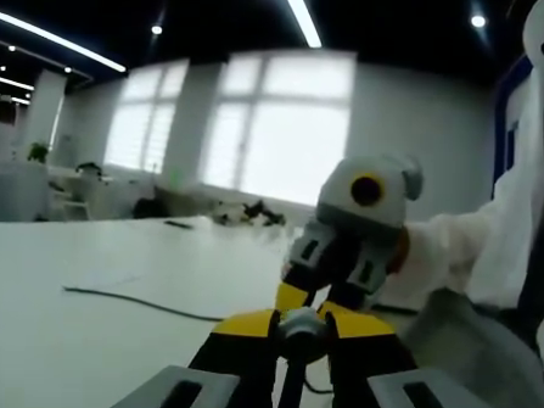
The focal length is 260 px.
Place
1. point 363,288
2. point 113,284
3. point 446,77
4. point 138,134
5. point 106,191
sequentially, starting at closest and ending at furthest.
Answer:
point 363,288 → point 113,284 → point 446,77 → point 106,191 → point 138,134

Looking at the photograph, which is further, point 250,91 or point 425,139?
point 250,91

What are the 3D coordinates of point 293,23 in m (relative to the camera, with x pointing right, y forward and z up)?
(0.193, 2.398, 2.035)

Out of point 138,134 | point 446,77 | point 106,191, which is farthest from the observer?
point 138,134

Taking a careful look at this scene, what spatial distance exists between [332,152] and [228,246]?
1.662 m

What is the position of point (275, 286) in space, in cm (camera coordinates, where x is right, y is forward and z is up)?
(0.8, 80.3, -26.7)

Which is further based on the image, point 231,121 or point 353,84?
point 231,121

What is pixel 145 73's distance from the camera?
3344mm

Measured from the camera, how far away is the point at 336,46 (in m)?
2.428

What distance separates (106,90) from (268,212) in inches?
159.33

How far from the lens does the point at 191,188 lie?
9.809ft

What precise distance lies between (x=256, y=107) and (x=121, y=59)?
9.151 feet

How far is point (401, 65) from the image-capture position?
2.191m

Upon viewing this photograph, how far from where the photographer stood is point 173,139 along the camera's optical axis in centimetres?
310.3

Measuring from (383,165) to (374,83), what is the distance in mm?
2611

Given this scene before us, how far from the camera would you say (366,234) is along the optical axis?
211mm

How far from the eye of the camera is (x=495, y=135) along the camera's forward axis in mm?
1782

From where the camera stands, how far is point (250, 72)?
2772mm

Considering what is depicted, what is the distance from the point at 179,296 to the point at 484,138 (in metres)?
2.868

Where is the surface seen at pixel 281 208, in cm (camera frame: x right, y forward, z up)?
(9.9, 264.0, -5.0)

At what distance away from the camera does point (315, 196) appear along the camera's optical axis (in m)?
2.537

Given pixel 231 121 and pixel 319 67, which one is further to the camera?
pixel 231 121

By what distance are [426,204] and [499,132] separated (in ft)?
3.699
